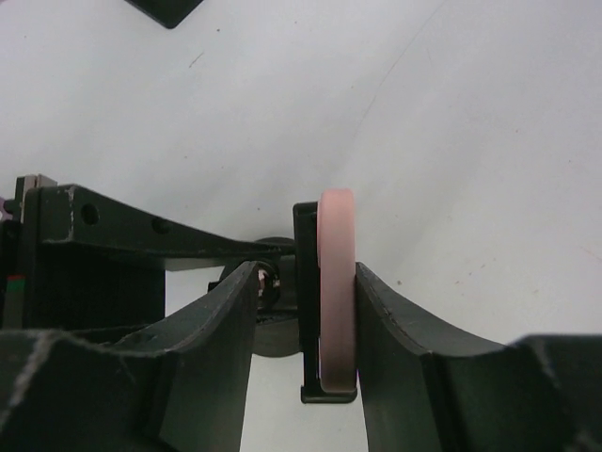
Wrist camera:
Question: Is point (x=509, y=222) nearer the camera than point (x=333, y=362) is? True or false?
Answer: False

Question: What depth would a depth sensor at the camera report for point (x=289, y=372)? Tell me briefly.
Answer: Approximately 0.339 m.

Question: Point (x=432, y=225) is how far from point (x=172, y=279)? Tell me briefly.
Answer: Approximately 0.267 m.

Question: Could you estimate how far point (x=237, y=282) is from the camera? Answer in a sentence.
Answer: It's 0.116 m away.

